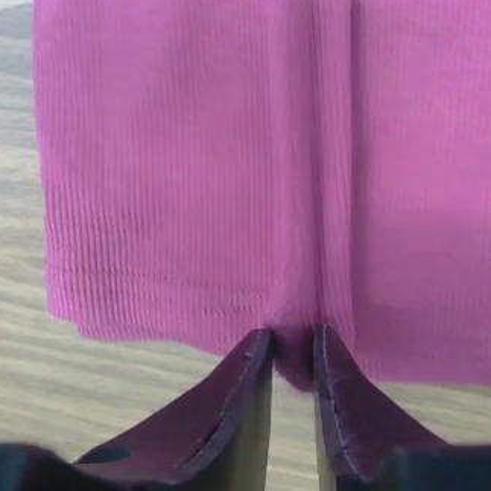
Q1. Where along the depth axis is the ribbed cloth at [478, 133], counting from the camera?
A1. ~0.142 m

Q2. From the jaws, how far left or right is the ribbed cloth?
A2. 0.044 m to the right

